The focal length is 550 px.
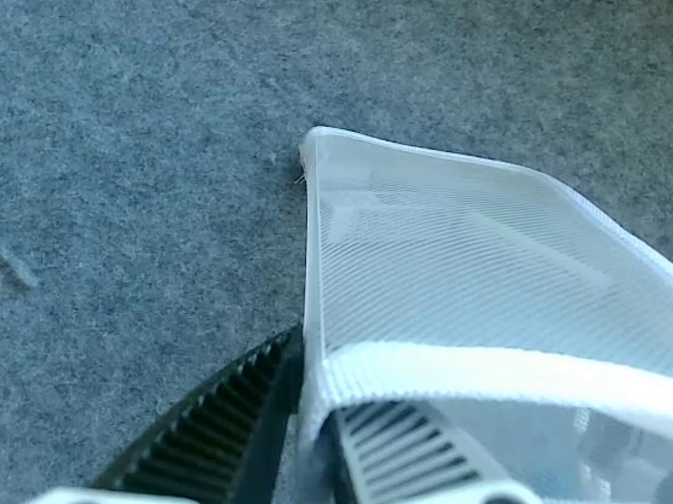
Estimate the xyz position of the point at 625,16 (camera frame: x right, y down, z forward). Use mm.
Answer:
(179, -147, 348)

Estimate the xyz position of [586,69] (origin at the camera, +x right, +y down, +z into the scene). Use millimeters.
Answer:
(148, -108, 332)

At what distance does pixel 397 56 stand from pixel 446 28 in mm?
37

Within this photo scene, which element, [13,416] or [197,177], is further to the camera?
[197,177]

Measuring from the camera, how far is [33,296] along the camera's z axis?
0.833 feet

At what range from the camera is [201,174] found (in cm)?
28.3

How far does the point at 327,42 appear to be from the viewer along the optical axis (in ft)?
1.03

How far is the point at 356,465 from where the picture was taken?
0.09 m

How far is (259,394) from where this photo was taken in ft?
0.37

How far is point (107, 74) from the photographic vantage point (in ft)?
0.96

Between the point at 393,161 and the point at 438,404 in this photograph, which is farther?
the point at 393,161

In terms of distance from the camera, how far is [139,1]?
1.014ft

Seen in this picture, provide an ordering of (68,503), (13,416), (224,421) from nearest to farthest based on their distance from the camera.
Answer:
(68,503)
(224,421)
(13,416)

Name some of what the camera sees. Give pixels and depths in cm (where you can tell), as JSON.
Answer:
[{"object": "small pale fleck", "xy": [12, 266], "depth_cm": 25.7}, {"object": "pouch", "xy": [454, 250]}]

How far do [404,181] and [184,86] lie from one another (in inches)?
5.19

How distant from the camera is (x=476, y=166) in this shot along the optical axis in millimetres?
296

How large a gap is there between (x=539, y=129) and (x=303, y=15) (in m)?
0.15

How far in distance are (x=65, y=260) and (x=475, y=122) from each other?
228 mm
